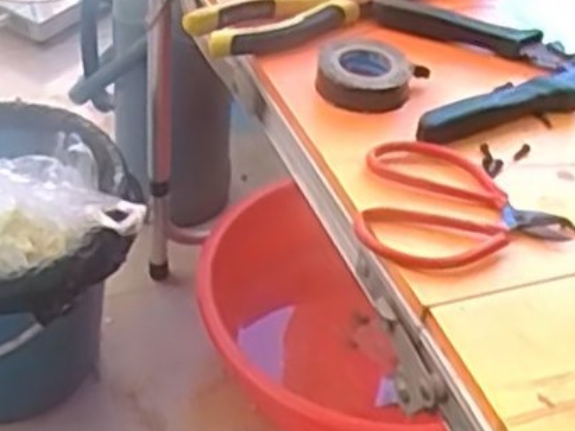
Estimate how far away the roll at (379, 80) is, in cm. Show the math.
Edges: (317, 64), (429, 77)
Real size ~ 6.7 cm
Size in the image = sqrt((429 - 317)**2 + (77 - 64)**2) = 113 px
Focal length ~ 940 px
Distance from the camera = focal length * real size / size in the image = 940 * 6.7 / 113 = 55.7 cm
